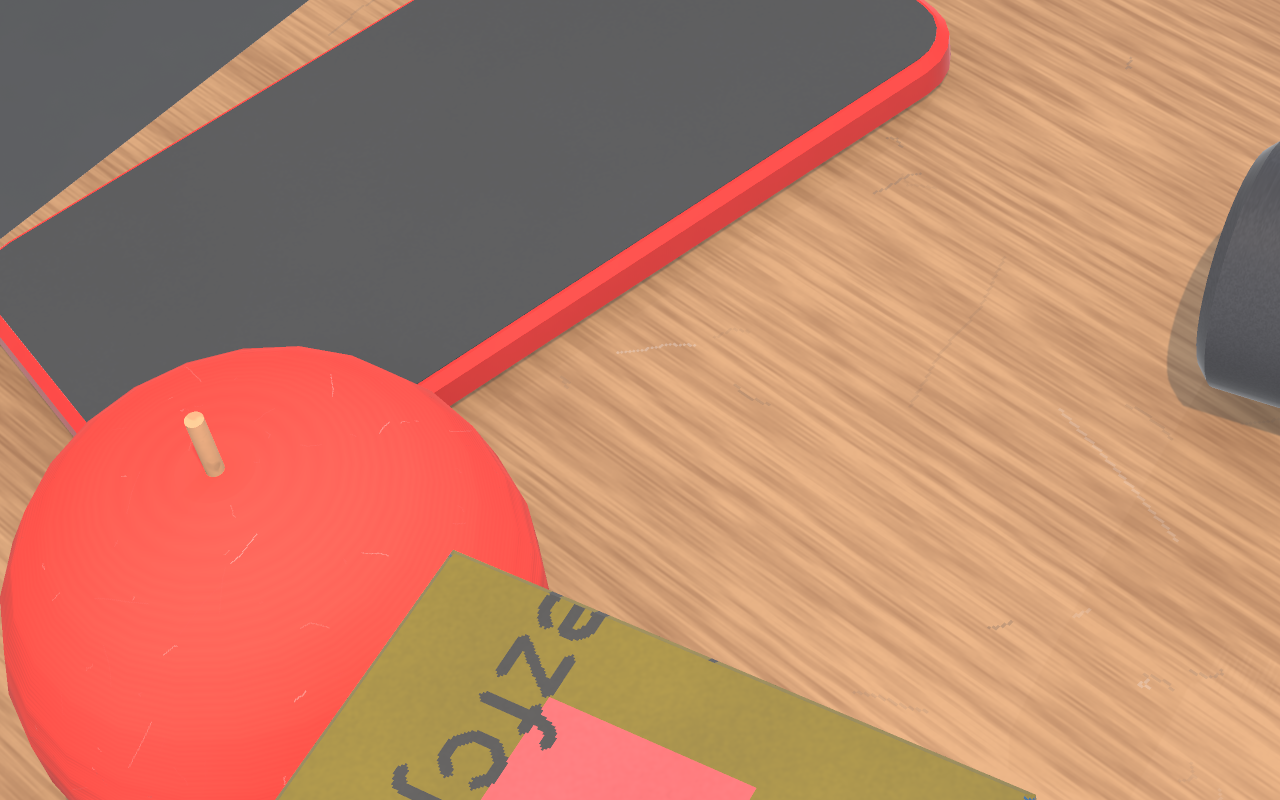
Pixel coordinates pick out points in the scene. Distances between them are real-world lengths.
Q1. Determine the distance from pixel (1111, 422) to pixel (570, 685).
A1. 0.139 m

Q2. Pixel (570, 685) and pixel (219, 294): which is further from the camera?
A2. Pixel (219, 294)

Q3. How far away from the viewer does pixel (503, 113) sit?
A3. 0.459 m

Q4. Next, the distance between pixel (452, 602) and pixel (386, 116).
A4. 0.168 m

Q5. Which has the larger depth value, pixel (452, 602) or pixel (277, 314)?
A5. Pixel (277, 314)

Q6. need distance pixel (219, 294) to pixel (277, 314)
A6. 0.011 m

